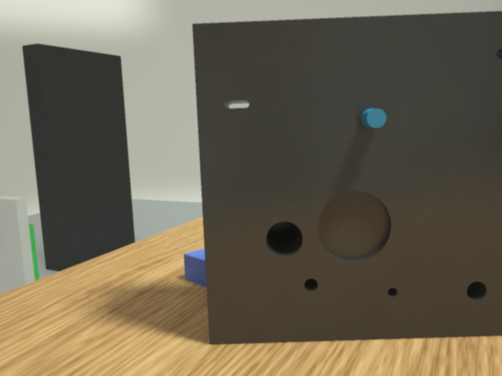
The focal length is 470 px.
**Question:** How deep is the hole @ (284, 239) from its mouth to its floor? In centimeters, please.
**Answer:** 4.4

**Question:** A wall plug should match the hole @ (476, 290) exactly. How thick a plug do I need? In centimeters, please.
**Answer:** 1.2

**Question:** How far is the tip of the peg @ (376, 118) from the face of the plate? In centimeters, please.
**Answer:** 1.4

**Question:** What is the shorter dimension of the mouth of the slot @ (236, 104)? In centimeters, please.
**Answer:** 0.4

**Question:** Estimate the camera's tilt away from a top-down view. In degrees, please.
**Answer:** 82

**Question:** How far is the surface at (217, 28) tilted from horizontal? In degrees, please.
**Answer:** 90

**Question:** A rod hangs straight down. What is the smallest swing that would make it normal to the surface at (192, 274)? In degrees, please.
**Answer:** 90

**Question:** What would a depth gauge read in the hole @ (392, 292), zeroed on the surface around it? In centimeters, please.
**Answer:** 0.7

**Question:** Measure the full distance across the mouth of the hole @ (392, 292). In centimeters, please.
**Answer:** 0.6

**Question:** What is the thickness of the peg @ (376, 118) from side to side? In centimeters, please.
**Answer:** 1.1

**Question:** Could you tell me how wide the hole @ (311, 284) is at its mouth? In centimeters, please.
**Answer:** 0.8

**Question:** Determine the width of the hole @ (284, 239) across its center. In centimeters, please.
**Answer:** 2.2

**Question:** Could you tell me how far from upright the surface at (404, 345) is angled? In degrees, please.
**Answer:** 90

